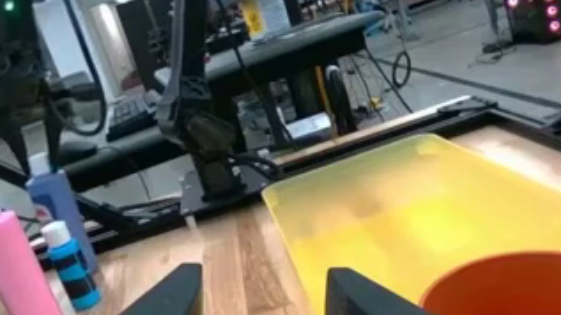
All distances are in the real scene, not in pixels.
The segment joining point x=48, y=84 and point x=122, y=291 has a length of 10 inches.
Between point x=73, y=138 and point x=485, y=220, the more distant from the lens is point x=73, y=138.
For point x=7, y=245 versus point x=122, y=291, closer to the camera is point x=7, y=245.
